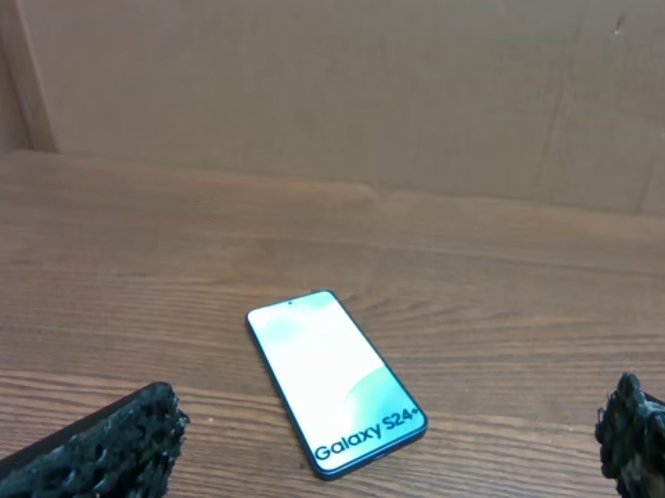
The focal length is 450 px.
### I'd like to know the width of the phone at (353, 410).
7.4 cm.

